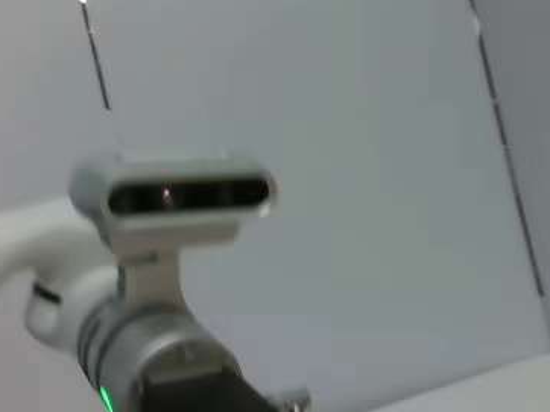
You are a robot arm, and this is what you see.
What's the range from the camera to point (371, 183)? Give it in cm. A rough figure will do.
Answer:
95 cm
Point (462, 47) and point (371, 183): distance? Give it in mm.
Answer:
182 mm
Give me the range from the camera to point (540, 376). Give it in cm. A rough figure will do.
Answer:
91 cm
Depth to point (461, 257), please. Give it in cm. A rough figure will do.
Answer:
97 cm
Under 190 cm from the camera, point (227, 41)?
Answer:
yes
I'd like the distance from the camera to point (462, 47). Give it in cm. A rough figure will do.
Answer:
98 cm
